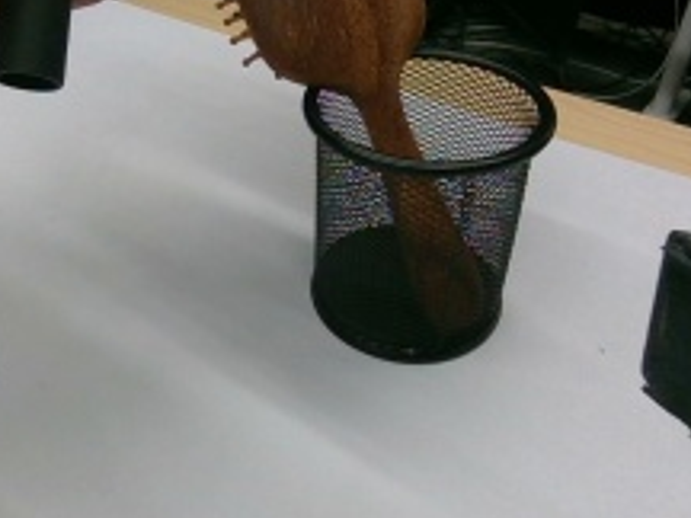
Need depth of the spot at x=427, y=391 from the camera.
The distance from the camera to the spot at x=427, y=391 is 11.0 inches.
Which is farther from the spot the photo was taken from, the brown wooden hairbrush at x=337, y=4 or the spot at x=276, y=139?
Of the brown wooden hairbrush at x=337, y=4 and the spot at x=276, y=139, the camera is farther from the spot at x=276, y=139.
depth of the spot at x=267, y=391
The depth of the spot at x=267, y=391 is 10.7 inches.
Is the spot at x=116, y=378 or is the spot at x=206, y=513 the farther one from the camera?
In terms of distance to the camera, between the spot at x=116, y=378 and the spot at x=206, y=513 the larger belongs to the spot at x=116, y=378.
How far off is the spot at x=347, y=465 from whoever took this picture?
The picture puts the spot at x=347, y=465 at a depth of 9.9 inches.
Under 20 inches from the camera, the spot at x=462, y=231?
Yes
need distance the brown wooden hairbrush at x=337, y=4 to the spot at x=347, y=465
The brown wooden hairbrush at x=337, y=4 and the spot at x=347, y=465 are 6.4 inches apart.
